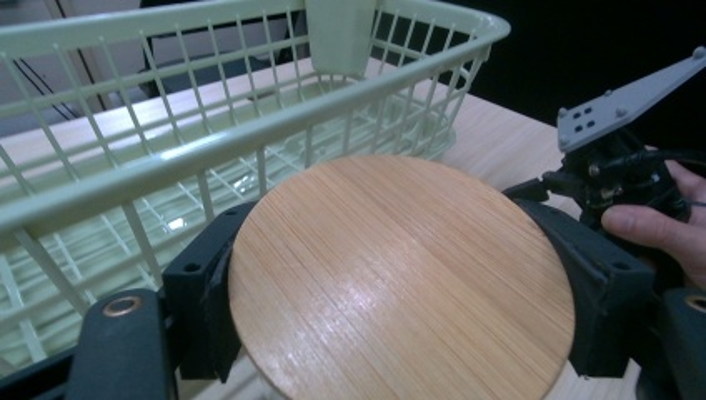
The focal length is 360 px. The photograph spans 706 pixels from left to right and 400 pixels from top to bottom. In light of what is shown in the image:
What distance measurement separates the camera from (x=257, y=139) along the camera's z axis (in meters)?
0.15

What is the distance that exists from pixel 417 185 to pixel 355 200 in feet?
0.06

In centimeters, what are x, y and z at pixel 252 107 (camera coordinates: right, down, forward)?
(-11.1, -10.2, 39.8)

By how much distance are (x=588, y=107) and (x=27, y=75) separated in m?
1.61

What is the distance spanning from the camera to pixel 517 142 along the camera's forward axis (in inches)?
17.91

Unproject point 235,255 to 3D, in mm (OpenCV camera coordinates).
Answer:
(-25, 12, 76)

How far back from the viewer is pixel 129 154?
0.32 meters

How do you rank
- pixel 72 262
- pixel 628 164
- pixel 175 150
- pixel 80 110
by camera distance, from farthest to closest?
pixel 80 110
pixel 72 262
pixel 628 164
pixel 175 150

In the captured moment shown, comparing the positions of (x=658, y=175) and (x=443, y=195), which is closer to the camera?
(x=443, y=195)

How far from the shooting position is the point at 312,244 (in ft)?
0.26

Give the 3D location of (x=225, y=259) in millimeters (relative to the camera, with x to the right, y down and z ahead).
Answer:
(-27, 12, 75)

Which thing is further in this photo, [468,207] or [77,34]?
[77,34]

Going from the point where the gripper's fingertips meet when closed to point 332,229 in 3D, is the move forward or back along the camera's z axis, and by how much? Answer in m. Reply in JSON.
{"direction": "back", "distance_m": 0.031}

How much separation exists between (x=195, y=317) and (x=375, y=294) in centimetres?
3.4

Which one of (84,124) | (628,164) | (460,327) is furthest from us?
(84,124)

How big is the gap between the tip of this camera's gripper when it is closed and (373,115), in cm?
32.3

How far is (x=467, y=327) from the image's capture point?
0.07 meters

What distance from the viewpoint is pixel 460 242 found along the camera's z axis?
0.264 feet

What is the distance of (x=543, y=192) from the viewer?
318mm

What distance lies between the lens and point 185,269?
0.228 ft

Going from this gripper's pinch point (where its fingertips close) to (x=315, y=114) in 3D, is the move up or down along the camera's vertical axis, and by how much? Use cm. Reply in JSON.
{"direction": "up", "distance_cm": 4.9}

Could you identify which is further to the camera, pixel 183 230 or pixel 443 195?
pixel 183 230

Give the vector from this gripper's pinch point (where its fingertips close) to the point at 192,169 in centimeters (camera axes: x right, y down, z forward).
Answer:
(-7.3, -2.0, 2.9)

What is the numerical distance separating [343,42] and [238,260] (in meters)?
0.35

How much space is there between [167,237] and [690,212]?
293mm

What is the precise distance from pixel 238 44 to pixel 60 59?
1474mm

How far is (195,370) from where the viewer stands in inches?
2.82
